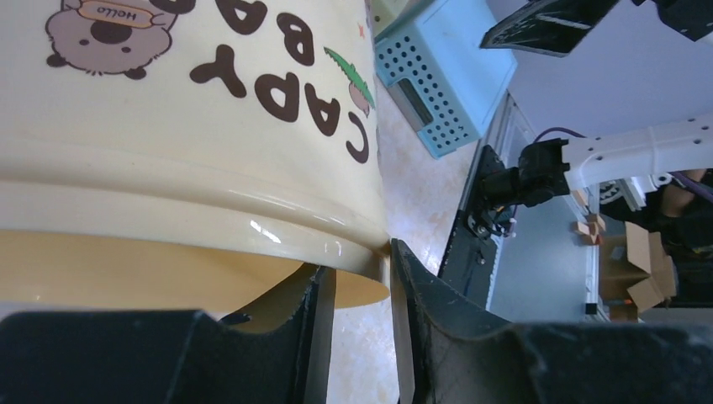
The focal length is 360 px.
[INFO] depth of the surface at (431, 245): 53.1 centimeters
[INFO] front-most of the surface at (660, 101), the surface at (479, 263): The surface at (479, 263)
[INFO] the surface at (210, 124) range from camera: 9.6 centimeters
